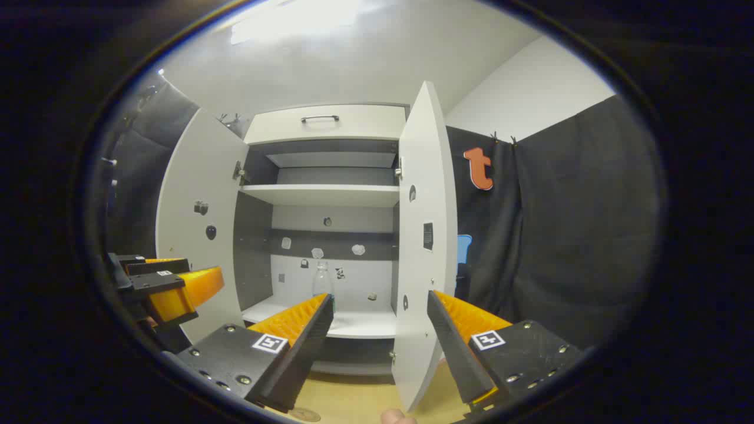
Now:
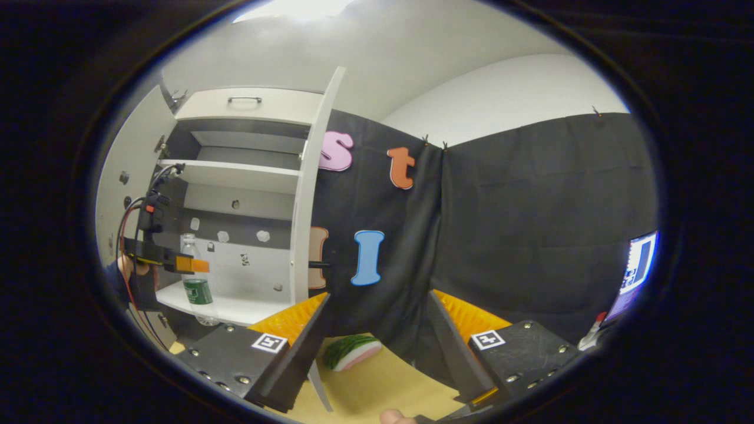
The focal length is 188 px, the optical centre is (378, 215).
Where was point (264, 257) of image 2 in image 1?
[359, 269]
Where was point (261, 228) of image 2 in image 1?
[356, 242]
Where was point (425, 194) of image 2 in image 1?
[505, 193]
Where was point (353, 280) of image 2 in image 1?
hidden
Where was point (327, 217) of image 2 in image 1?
hidden
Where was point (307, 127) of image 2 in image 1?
[395, 141]
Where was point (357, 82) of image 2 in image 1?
[406, 86]
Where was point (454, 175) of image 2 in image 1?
[528, 171]
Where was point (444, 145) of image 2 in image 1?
[513, 140]
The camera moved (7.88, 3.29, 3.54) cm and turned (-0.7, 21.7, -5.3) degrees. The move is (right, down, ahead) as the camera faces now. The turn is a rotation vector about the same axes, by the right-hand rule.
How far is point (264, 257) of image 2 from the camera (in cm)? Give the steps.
In image 1: (359, 269)
Lens distortion: too large to triangulate
Depth ≈ 59.1 cm
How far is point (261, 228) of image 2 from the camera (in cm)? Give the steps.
In image 1: (356, 242)
Lens distortion: too large to triangulate
Depth ≈ 60.2 cm
